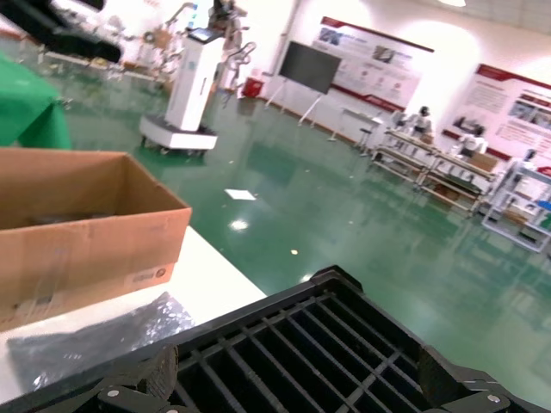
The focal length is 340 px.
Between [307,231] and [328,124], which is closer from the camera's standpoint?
[307,231]

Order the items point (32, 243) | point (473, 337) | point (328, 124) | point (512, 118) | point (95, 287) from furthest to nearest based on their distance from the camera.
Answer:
point (328, 124) → point (512, 118) → point (473, 337) → point (95, 287) → point (32, 243)

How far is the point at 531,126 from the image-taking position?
5.412 meters

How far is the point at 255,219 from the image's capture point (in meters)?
2.733

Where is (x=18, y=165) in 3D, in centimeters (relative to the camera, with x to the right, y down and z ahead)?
(-44.6, -7.4, 57.5)

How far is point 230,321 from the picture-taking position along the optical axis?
16.42 inches

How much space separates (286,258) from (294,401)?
6.524 feet

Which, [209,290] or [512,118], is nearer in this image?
[209,290]

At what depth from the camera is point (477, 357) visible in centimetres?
218.9

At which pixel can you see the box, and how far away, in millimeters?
[86,240], 472 millimeters

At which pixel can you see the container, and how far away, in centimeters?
[327,343], 48.9 centimeters

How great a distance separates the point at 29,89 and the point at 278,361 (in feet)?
4.505

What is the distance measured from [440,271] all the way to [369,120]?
161.41 inches

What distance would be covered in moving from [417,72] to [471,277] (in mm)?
4286

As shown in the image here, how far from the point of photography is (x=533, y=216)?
17.072 ft

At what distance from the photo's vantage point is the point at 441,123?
6.106 meters

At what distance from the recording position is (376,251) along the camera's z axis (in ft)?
10.027

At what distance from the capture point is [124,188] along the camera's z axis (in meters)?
0.728

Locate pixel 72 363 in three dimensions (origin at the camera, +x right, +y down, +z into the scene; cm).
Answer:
(-27.6, 20.9, 44.9)

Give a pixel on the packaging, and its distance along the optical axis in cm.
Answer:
[103,340], 49.6 cm
